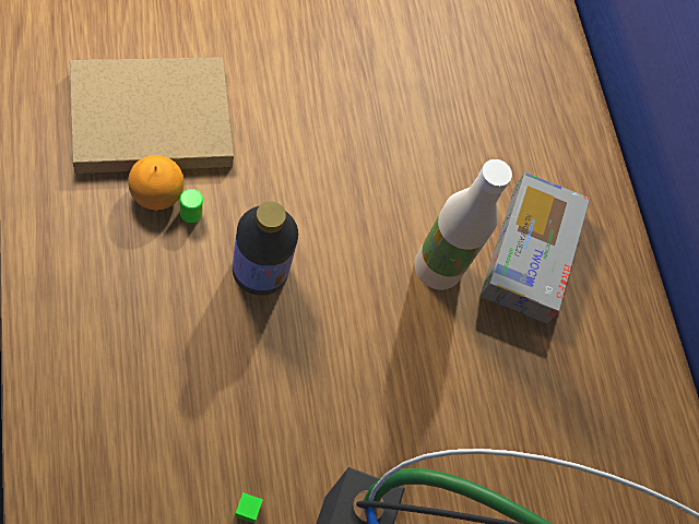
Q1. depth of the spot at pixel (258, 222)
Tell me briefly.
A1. The spot at pixel (258, 222) sits 0.952 meters from the camera.

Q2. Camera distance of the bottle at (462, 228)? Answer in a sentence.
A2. The distance between the lens and the bottle at (462, 228) is 0.975 meters.

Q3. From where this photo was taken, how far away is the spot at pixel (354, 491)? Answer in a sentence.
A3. The z-distance from the camera to the spot at pixel (354, 491) is 0.836 meters.

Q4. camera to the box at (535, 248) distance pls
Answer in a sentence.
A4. The camera sees the box at (535, 248) at a depth of 1.105 meters.

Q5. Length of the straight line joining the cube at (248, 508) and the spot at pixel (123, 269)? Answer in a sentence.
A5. The distance of the cube at (248, 508) from the spot at pixel (123, 269) is about 0.306 meters.

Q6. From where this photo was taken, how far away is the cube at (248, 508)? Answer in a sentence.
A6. Looking through the camera, the cube at (248, 508) is about 0.947 meters away.

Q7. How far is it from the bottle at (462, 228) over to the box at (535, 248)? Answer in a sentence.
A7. Measured point to point, the bottle at (462, 228) and the box at (535, 248) are 0.166 meters apart.

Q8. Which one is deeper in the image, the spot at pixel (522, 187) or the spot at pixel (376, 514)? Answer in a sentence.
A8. Of the spot at pixel (376, 514) and the spot at pixel (522, 187), the more remote from the camera is the spot at pixel (522, 187).

